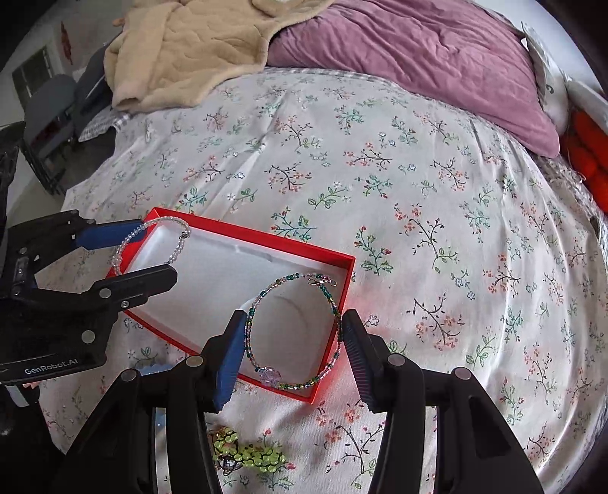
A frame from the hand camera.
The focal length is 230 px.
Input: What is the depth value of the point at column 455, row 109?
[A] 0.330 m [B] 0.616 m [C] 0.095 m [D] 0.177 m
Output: [A]
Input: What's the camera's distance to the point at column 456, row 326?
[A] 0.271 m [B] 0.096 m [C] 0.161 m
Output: [C]
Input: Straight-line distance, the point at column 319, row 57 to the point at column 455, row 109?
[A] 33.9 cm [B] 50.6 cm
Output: [A]
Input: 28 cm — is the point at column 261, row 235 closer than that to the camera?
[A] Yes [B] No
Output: [A]
